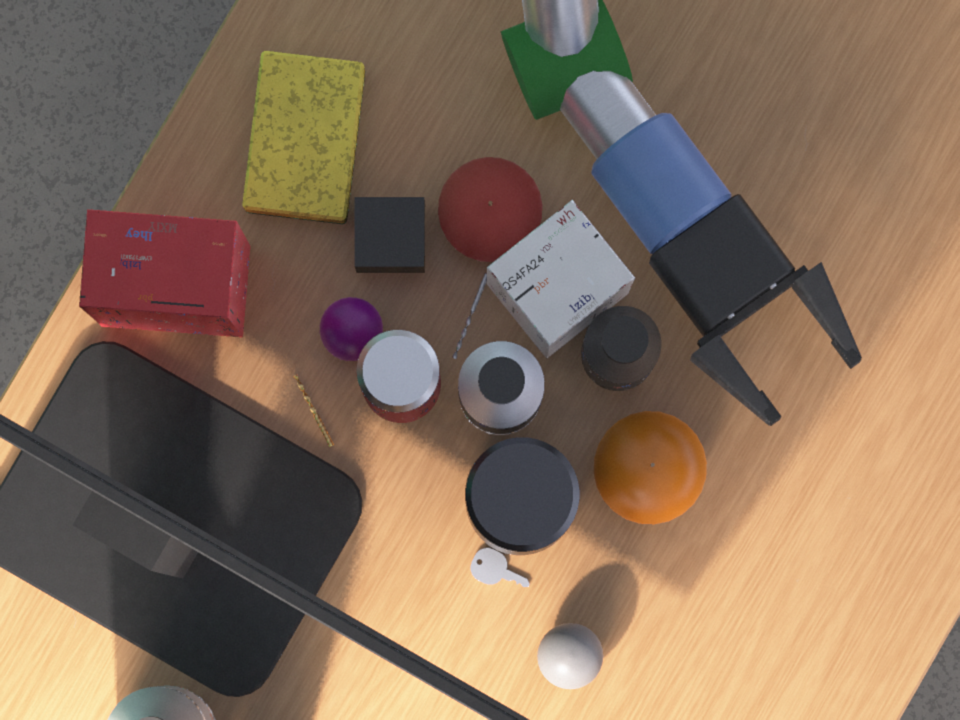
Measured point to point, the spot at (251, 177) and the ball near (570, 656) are 0.4m apart.
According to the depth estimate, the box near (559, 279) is 2.6m from the camera.
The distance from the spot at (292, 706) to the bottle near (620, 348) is 0.3m.
